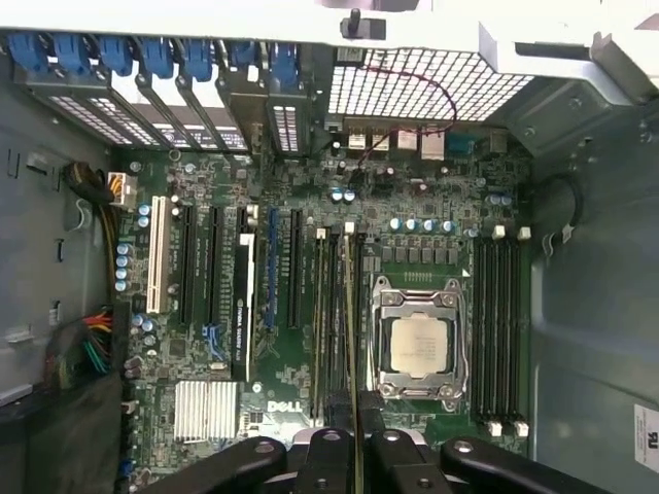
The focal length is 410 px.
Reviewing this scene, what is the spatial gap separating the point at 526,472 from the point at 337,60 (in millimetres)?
174

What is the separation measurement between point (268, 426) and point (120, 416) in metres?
0.109

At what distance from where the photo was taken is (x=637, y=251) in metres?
0.220

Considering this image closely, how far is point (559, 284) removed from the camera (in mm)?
293

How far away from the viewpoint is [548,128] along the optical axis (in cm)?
24.7

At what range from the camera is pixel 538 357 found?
12.29 inches

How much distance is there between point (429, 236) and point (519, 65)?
0.498ft

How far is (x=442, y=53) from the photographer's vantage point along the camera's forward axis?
19.6cm

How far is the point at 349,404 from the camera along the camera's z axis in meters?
0.150

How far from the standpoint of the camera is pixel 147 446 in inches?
11.90

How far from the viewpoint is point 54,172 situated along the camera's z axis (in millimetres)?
241

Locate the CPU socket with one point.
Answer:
(417, 343)

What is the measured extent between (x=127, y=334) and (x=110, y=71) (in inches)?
7.15

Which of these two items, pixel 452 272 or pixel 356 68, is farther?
pixel 452 272

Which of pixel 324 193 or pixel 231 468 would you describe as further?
pixel 324 193

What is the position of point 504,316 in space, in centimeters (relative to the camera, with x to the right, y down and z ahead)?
(13.7, 5.1, 31.8)

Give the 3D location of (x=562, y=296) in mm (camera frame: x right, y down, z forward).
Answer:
(168, 32, 290)

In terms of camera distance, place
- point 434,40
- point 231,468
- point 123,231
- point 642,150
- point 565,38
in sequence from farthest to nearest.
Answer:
point 123,231 > point 642,150 > point 565,38 > point 434,40 > point 231,468
